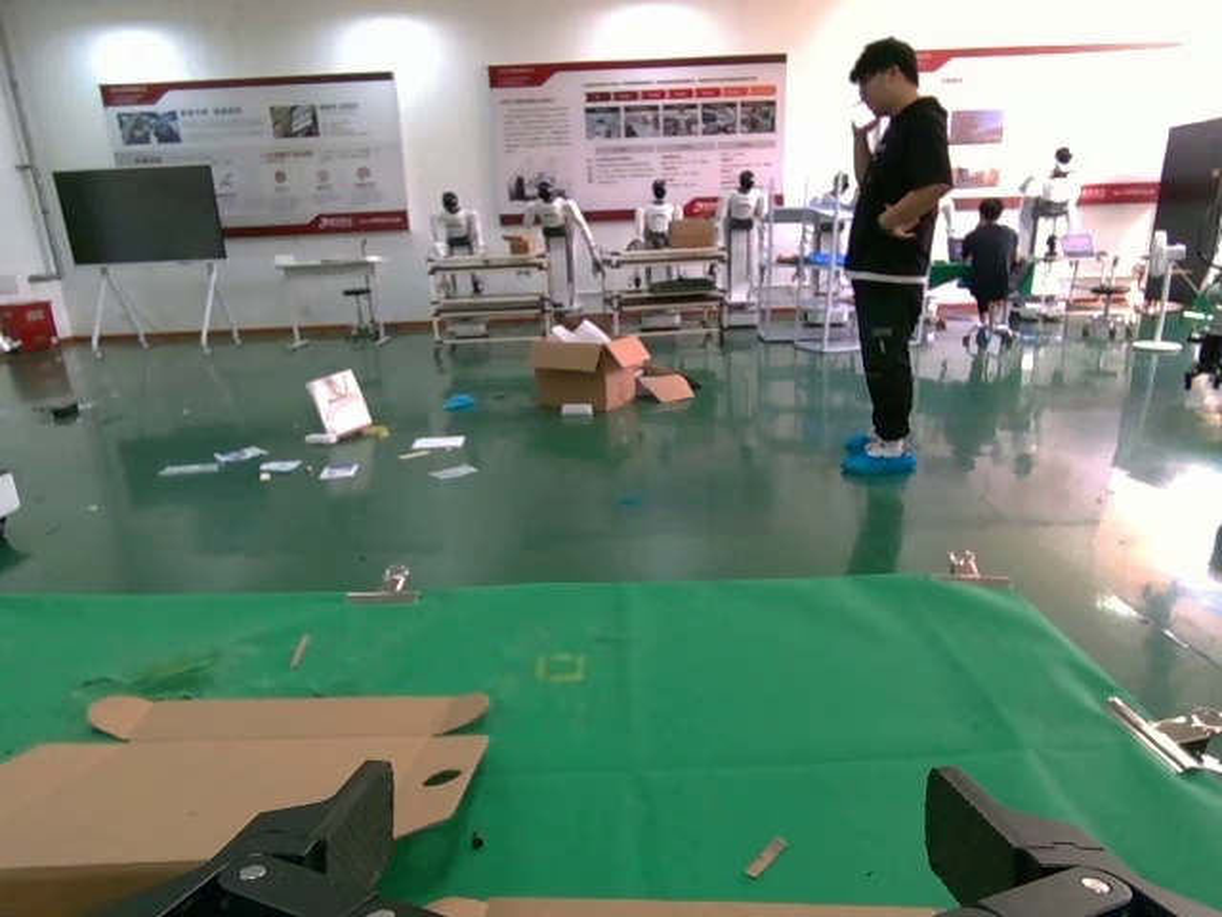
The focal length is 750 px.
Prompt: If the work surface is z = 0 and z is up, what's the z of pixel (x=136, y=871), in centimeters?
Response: About 4.7 cm.

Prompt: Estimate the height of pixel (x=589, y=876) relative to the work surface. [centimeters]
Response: About 0.0 cm.

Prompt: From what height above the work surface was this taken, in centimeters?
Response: About 35.2 cm.

